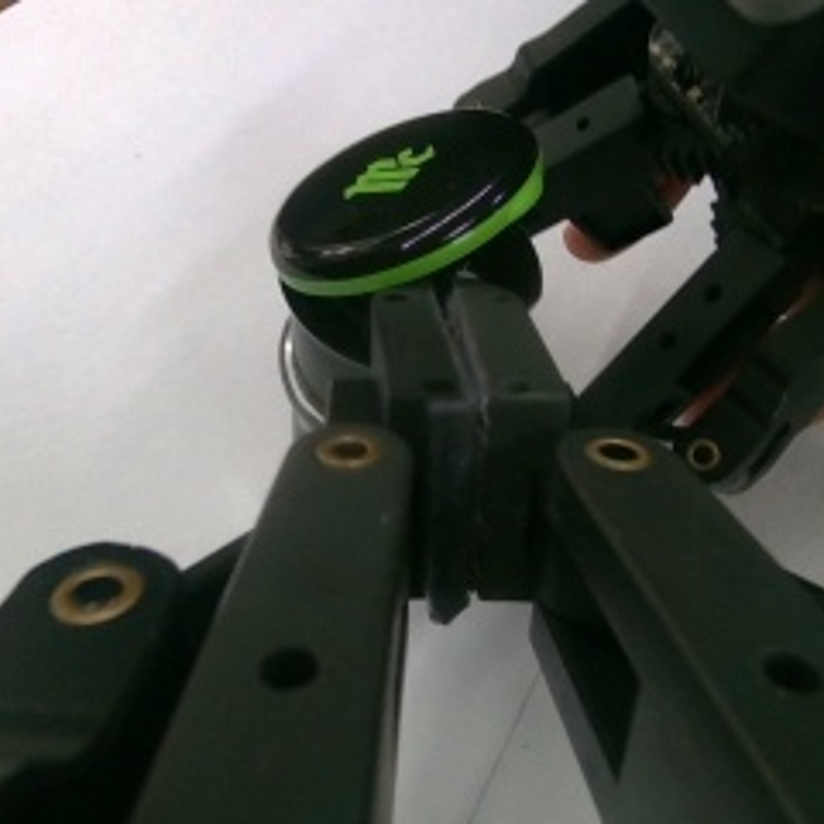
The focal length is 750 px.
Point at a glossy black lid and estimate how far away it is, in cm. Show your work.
Position in the image: (403, 204)
Edges: (280, 266), (535, 139)
Span in pixels = sqrt((535 - 280)^2 + (266 - 139)^2) = 285 px
Real span: about 5.0 cm
Distance = focal length * real span / span in pixels = 750 * 5.0 / 285 = 13.2 cm
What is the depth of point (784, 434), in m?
0.116
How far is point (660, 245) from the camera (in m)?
0.269
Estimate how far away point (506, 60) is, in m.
0.319
